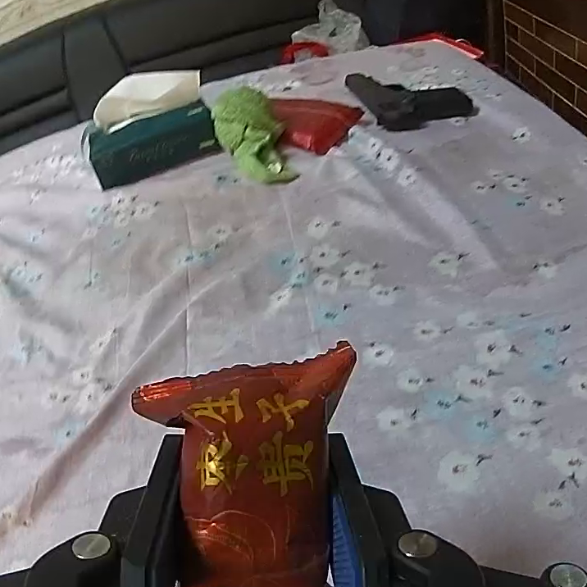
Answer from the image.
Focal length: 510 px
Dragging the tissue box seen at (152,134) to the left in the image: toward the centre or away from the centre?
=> away from the centre
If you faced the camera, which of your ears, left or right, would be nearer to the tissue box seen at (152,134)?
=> right
